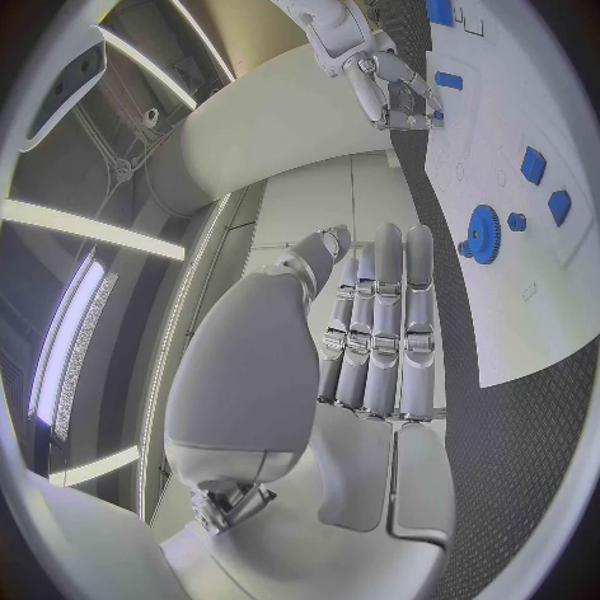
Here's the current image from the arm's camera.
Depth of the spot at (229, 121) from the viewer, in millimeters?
around 938 millimeters
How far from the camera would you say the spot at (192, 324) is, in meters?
around 1.597 meters
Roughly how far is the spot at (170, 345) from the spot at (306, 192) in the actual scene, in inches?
around 66.6 inches
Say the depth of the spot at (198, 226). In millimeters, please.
around 1612 millimeters
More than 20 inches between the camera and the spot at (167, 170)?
yes
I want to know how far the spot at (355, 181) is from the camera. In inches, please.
around 49.3 inches
